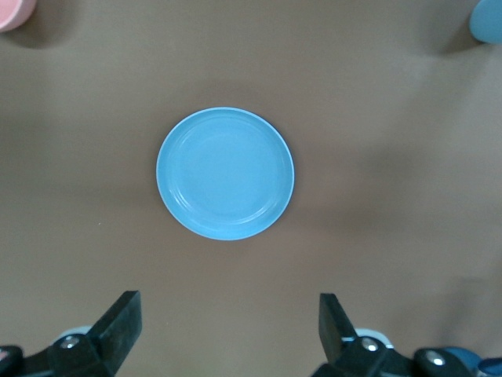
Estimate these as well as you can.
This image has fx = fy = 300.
In 3D, how far are the fingertips from the blue plate at column 225, row 170?
12.1 inches

I need the distance from the fingertips to the pink dish at column 12, row 20.
16.6 inches

